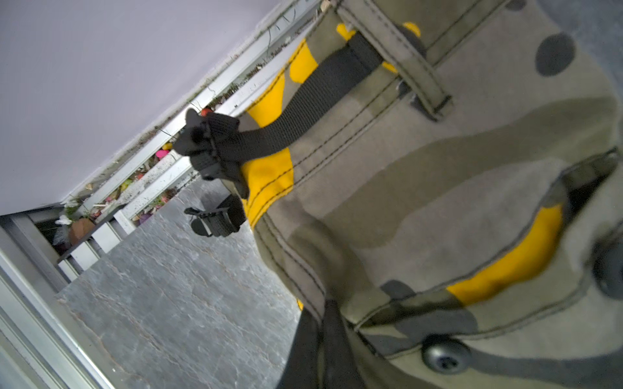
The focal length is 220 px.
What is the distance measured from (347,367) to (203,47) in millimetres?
206

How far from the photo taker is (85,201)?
0.22 m

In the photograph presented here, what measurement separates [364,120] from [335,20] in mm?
40

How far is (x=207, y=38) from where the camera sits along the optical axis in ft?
0.53

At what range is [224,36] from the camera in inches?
6.63

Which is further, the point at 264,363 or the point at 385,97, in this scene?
the point at 264,363

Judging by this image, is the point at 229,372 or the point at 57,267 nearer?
the point at 229,372

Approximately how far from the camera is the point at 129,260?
17.0 centimetres

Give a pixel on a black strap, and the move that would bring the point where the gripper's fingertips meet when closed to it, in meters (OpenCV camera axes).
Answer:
[303,111], offset (-0.004, -0.086, 0.009)

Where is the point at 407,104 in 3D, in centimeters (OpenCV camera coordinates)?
(4.0, -3.5, 9.4)

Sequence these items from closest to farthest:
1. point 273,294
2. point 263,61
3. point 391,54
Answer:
point 391,54 → point 273,294 → point 263,61

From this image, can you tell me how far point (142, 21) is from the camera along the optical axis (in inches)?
4.88

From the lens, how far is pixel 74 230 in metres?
0.22

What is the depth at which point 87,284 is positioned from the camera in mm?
179

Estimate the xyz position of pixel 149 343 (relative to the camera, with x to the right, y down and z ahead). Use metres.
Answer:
(-0.137, 0.118, 0.182)

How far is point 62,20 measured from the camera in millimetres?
103

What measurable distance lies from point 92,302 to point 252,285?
14.1 centimetres

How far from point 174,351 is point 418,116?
23.8cm
